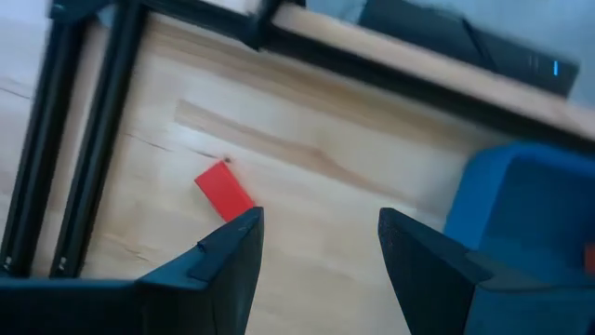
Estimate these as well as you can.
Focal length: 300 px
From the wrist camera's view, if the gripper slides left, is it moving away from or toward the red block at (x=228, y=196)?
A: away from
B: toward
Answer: B
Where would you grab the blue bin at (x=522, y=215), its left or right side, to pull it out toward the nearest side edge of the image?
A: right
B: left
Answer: A
